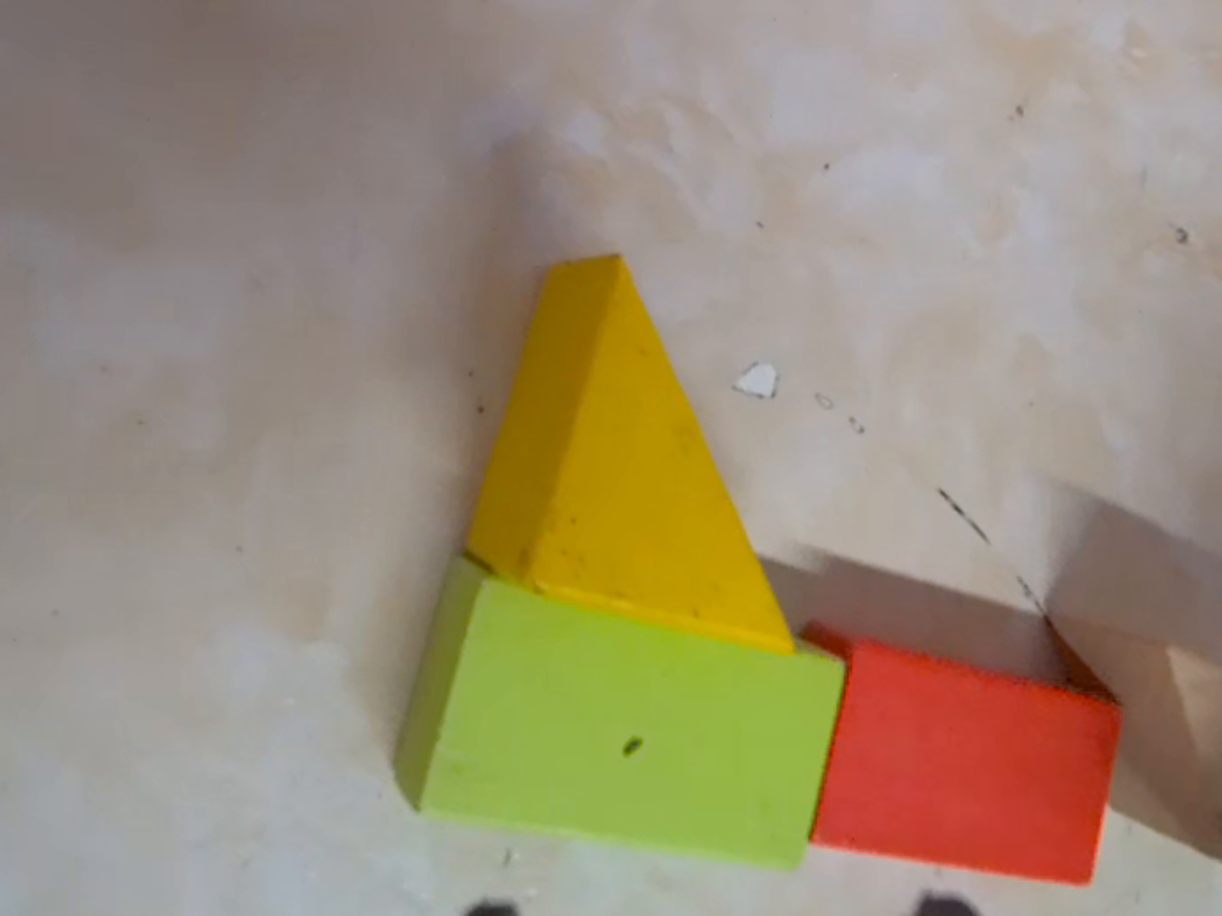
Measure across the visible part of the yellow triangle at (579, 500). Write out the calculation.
Real size ≈ 3.7 cm
Edges: (466, 551), (705, 445)
Apparent size = √((705 - 466)² + (551 - 445)²) = 261 px
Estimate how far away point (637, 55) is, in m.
0.185
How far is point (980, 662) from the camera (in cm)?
21.2
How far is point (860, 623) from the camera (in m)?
0.201
